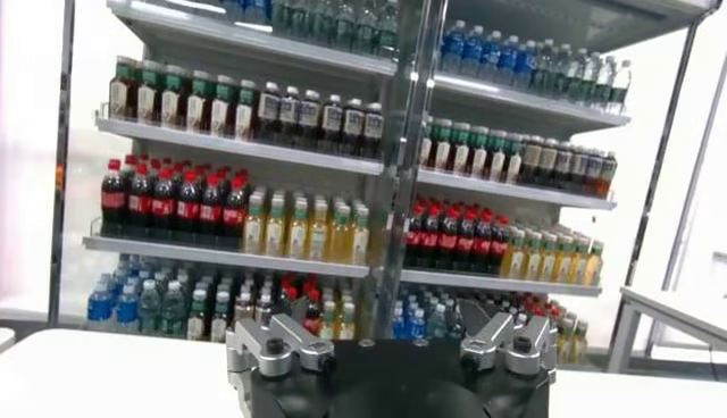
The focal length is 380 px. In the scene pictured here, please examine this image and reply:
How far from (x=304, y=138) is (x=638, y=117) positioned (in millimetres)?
1863

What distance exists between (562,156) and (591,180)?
16.7 cm

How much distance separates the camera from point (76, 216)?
1425 millimetres

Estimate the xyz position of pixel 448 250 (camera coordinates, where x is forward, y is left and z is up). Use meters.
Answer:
(1.370, -0.309, -0.128)

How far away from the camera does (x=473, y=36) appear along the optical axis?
1.343 m

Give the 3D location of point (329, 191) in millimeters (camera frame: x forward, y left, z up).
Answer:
(1539, 137, 98)

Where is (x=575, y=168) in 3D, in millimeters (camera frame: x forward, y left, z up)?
(1455, -827, 182)

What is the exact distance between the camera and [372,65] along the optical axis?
1.236 meters

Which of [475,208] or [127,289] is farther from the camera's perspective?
[475,208]

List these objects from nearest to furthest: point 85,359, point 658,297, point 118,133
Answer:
point 85,359
point 118,133
point 658,297

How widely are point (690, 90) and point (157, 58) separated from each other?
8.869 ft

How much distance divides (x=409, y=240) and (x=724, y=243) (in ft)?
7.373

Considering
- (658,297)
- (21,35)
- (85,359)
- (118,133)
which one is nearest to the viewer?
(85,359)

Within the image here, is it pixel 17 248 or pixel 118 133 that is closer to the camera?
pixel 118 133

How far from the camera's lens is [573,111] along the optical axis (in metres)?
1.413

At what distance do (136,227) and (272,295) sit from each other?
1.567 ft

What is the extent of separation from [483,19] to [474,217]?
79.2cm

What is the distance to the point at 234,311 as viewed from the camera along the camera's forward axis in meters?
1.249

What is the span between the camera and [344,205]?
4.316 feet

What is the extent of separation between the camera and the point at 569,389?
1.910ft

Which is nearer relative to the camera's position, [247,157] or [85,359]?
[85,359]

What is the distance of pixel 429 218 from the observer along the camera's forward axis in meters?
1.350

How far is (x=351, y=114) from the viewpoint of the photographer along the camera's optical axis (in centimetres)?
126.2
